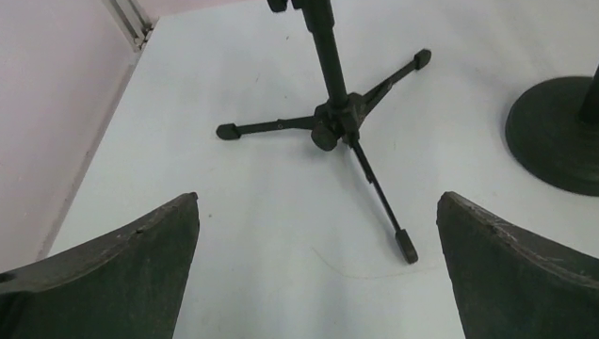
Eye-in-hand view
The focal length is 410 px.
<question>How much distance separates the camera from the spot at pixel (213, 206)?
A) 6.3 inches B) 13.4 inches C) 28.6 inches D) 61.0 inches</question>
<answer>B) 13.4 inches</answer>
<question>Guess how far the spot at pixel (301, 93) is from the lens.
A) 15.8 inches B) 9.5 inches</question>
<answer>A) 15.8 inches</answer>
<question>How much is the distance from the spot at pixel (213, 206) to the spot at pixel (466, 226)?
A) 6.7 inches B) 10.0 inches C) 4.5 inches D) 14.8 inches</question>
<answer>B) 10.0 inches</answer>
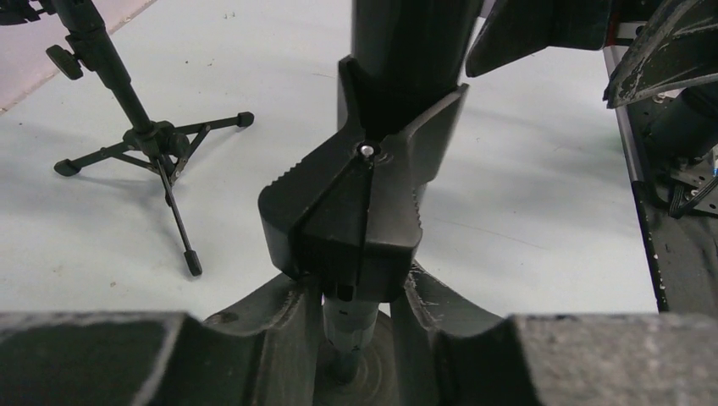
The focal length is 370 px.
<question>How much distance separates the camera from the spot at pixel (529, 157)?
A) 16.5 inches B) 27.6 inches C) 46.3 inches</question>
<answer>A) 16.5 inches</answer>
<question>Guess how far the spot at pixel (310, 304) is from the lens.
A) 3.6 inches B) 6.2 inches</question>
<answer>A) 3.6 inches</answer>
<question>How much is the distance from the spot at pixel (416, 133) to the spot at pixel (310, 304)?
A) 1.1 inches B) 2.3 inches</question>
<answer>B) 2.3 inches</answer>
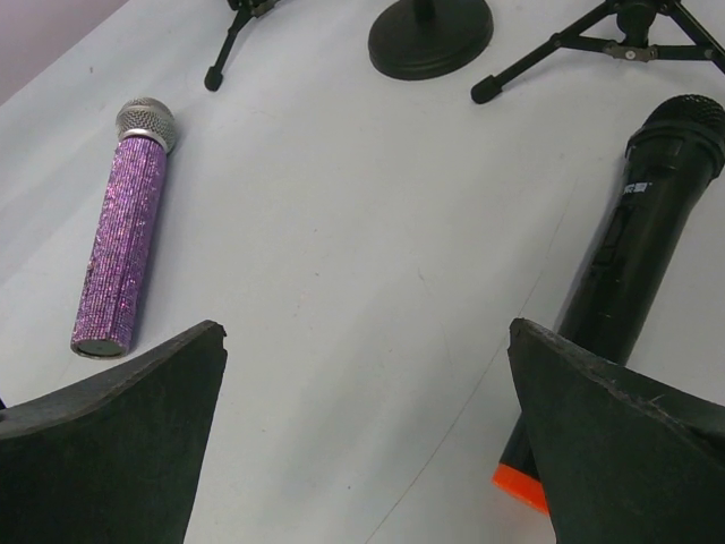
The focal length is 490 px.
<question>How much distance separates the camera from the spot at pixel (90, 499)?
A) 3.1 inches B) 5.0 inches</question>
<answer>A) 3.1 inches</answer>
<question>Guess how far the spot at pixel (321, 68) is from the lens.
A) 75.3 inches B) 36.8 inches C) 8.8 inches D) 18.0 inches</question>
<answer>D) 18.0 inches</answer>
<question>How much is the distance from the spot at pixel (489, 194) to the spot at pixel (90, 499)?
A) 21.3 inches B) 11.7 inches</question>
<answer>B) 11.7 inches</answer>
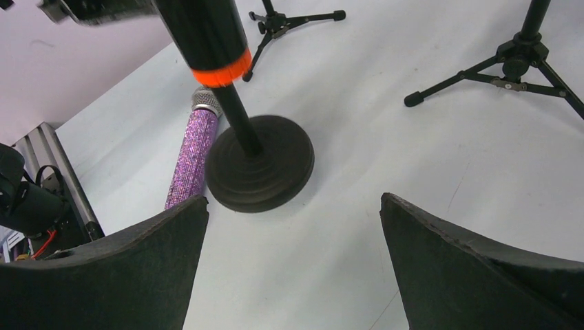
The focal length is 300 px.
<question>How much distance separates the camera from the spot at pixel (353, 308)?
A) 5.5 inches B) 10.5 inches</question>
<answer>B) 10.5 inches</answer>
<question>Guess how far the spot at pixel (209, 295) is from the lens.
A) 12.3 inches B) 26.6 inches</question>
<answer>A) 12.3 inches</answer>
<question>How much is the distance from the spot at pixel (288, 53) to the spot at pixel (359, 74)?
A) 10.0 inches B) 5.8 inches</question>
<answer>B) 5.8 inches</answer>
